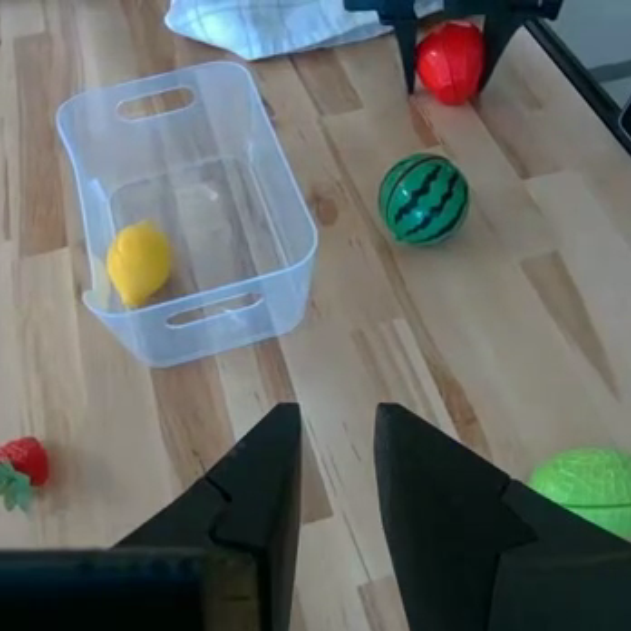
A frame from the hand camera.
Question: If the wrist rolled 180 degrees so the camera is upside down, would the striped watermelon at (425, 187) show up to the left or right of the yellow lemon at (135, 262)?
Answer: left

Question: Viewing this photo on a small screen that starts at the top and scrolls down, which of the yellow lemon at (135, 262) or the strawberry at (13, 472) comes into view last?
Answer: the strawberry

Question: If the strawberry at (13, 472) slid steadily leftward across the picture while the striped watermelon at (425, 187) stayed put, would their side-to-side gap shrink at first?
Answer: no

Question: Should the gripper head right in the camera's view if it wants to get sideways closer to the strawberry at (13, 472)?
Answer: no

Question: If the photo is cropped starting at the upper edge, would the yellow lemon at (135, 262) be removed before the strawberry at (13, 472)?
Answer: yes

